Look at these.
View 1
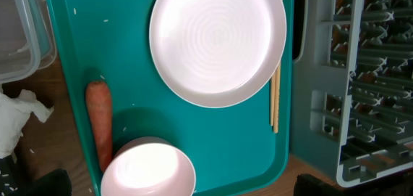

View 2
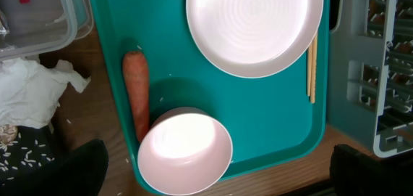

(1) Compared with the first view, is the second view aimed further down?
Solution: yes
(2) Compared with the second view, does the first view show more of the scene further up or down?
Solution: up
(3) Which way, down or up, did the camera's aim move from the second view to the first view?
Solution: up
